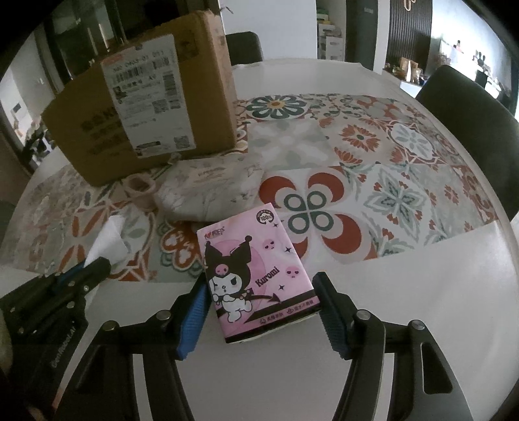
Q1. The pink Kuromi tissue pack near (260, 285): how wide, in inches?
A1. roughly 2.0 in

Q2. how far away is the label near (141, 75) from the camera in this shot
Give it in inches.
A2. roughly 4.5 in

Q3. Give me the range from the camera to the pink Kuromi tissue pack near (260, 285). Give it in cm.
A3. roughly 9.7 cm

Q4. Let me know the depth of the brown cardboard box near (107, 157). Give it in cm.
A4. roughly 17.8 cm

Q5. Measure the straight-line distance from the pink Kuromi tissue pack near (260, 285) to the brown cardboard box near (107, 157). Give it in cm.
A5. roughly 23.2 cm

